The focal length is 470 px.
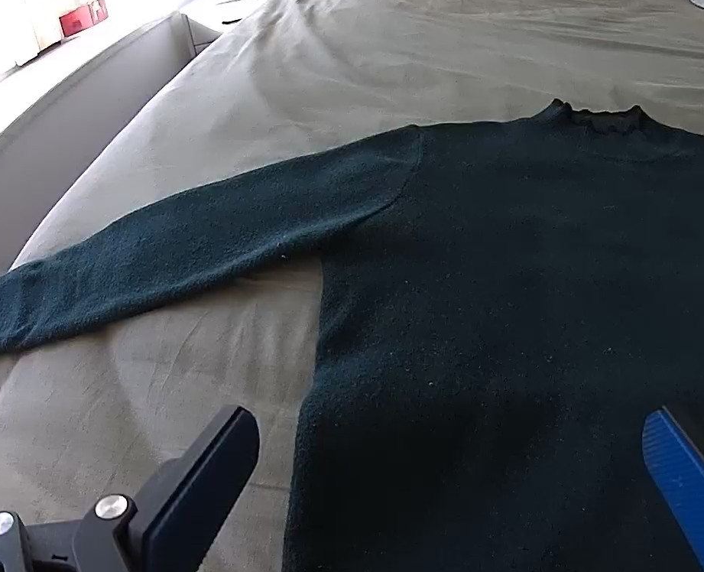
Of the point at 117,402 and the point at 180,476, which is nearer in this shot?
the point at 180,476

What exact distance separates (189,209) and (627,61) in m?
0.64

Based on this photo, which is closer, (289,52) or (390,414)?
(390,414)

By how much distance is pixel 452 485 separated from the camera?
8.35 inches

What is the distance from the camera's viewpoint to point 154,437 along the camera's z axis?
0.865 feet

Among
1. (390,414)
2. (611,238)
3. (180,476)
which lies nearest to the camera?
(180,476)

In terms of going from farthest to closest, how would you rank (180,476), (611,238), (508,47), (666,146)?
(508,47) → (666,146) → (611,238) → (180,476)

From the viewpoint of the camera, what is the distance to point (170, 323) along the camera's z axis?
0.33 metres

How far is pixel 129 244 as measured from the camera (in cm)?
38.7

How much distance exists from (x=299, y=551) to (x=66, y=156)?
1.57 metres

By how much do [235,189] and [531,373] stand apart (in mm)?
297

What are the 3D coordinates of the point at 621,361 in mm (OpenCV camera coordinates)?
(158, 47, 246)

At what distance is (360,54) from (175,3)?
1919mm

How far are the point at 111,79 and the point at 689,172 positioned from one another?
5.857 ft

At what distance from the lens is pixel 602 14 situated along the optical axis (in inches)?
29.92

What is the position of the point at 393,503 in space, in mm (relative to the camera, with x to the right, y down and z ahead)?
(16, 105, 210)

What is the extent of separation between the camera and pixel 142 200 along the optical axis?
451mm

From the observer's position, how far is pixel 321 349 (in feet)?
0.94

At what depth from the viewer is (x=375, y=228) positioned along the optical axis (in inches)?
13.81

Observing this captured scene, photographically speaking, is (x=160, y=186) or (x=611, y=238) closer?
(x=611, y=238)

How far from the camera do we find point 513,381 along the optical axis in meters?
0.25

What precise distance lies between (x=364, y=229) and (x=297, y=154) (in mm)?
155

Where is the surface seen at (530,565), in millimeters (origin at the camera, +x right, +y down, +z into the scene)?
(74, 128, 176)
